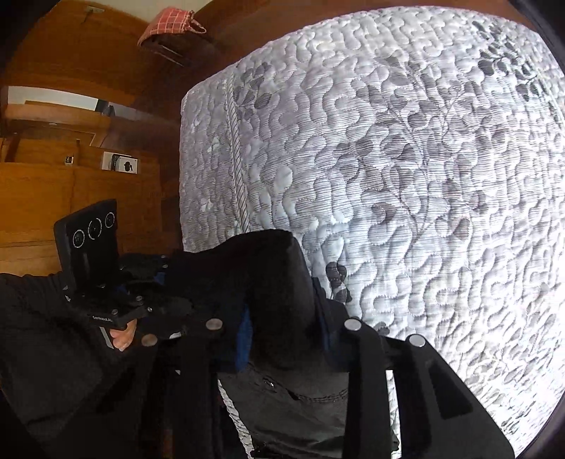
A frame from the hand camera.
How far is the surface at (395, 67) from where the picture was taken, in metres? Leave out the unit. Answer: 0.159
Does the gap between the lens and the surface at (439, 346) exceed 0.4 m? Answer yes or no. Answer: No.
Find the depth of the surface at (445, 115). Answer in metres. Leave out the unit. Answer: 0.144
Which is nearer to the camera, would you say: the surface at (269, 141) or the surface at (383, 201)? Answer: surface at (383, 201)
Could you tell me how far apart the surface at (383, 201) and the surface at (395, 67) really are, in metres? Leave out the unit. Answer: 0.153
